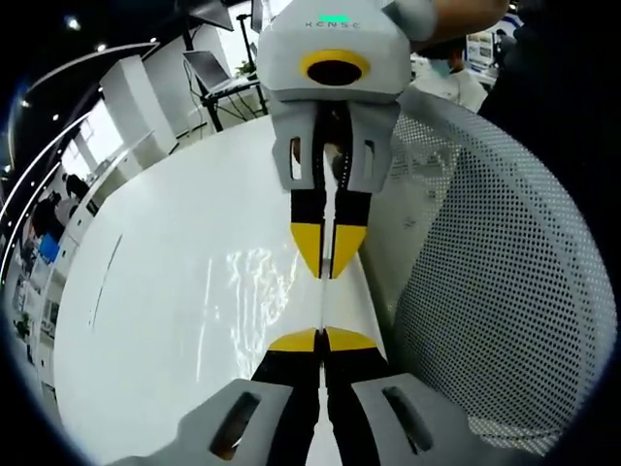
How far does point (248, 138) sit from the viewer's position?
0.53 meters

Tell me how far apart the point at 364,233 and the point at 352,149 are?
0.06 m

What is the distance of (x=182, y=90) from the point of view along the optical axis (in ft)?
9.84

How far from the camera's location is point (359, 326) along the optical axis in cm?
18.1

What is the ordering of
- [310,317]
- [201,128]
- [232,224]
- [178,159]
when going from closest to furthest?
[310,317]
[232,224]
[178,159]
[201,128]

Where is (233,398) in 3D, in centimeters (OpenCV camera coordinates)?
(-2.6, 5.3, 4.6)

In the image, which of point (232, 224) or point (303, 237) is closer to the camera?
point (303, 237)

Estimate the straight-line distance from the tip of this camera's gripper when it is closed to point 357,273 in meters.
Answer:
0.10

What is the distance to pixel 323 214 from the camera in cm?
14.5

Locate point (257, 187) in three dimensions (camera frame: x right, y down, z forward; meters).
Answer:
(-0.105, -0.082, 0.353)

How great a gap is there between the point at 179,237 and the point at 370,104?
1.176 ft

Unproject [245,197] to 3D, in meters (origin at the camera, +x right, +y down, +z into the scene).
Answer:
(-0.123, -0.063, 0.342)

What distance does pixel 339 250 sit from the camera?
0.478 feet

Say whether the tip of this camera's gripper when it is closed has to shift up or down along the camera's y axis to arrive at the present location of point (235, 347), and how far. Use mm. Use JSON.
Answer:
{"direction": "down", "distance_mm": 71}

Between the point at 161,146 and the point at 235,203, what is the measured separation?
4480mm

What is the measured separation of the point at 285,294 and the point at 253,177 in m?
0.26

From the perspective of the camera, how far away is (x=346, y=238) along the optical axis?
0.14m

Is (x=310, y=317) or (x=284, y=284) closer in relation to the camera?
(x=310, y=317)

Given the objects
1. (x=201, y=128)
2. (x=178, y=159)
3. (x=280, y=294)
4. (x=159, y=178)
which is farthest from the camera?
(x=201, y=128)

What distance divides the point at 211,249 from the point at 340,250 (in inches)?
8.70

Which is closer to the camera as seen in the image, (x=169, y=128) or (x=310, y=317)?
(x=310, y=317)

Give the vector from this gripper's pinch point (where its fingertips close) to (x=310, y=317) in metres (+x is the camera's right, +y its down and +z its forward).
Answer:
(-0.004, 0.035, 0.071)

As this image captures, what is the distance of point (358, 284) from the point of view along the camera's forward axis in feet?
0.69

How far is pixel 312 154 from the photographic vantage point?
0.414ft

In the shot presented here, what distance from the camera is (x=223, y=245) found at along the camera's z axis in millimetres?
280

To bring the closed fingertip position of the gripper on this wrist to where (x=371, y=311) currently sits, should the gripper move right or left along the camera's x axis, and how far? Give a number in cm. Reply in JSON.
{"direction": "right", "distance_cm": 5.7}

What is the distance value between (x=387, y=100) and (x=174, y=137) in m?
5.14
